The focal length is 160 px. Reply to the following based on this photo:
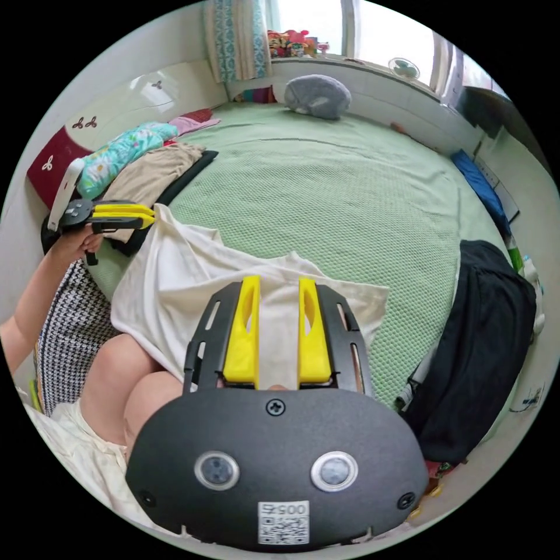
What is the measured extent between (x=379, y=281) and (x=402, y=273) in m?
0.049

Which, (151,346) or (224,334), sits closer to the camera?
(224,334)

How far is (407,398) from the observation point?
0.480 ft

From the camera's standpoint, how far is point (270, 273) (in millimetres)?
230

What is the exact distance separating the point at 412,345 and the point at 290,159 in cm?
48.8

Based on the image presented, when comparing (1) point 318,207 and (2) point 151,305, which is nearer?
(2) point 151,305

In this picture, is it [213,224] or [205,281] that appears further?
[213,224]

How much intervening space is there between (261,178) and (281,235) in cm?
18.5

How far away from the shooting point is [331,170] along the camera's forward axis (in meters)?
0.338

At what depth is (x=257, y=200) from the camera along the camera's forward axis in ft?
0.995

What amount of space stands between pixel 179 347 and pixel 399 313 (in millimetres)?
328

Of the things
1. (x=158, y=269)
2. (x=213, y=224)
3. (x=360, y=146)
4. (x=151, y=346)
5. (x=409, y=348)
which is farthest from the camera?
(x=360, y=146)

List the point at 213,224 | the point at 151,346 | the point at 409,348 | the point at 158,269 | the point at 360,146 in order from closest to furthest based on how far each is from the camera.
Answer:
the point at 409,348 → the point at 151,346 → the point at 158,269 → the point at 213,224 → the point at 360,146

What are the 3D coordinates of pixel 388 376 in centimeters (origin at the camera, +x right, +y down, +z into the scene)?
(14.3, 12.3, 16.9)

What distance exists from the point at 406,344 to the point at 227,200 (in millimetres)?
413

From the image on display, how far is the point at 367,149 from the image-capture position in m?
0.431

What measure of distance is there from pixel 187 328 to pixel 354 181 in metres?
0.451

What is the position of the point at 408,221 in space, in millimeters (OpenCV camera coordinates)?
(263, -128, 262)

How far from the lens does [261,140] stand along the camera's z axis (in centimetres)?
43.2

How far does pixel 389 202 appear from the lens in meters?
0.288

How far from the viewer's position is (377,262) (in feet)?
0.754

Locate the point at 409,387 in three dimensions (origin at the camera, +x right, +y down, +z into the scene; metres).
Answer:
(0.174, 0.141, 0.153)

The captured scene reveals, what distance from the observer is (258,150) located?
0.395m
